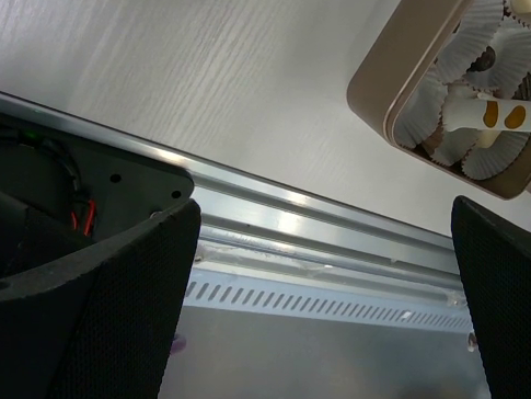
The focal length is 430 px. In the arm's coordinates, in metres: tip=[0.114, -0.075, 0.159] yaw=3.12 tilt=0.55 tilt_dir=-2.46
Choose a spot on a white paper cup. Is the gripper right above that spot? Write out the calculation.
White paper cup: at (484, 163)
Going straight down, the gripper lands at: (218, 67)
Error right in the picture ≈ 0.224 m
Error up in the picture ≈ -0.119 m
Picture right, in the arm's axes = (cos(yaw), sin(yaw)) = (cos(3.12), sin(3.12)) = (-1.000, 0.022)
Picture up, in the arm's axes = (-sin(yaw), cos(yaw)) = (-0.022, -1.000)
Move = error right × picture right + error up × picture up = 0.224 × (-1.000, 0.022) + (-0.119) × (-0.022, -1.000) = (-0.221, 0.124) m
Goal = tip + move = (0.114, -0.075) + (-0.221, 0.124) = (-0.107, 0.049) m
Distance to move = √((-0.221)² + 0.124²) = 0.253 m
Lined up (within 0.02 m)? 0.253 ≥ 0.02, so no
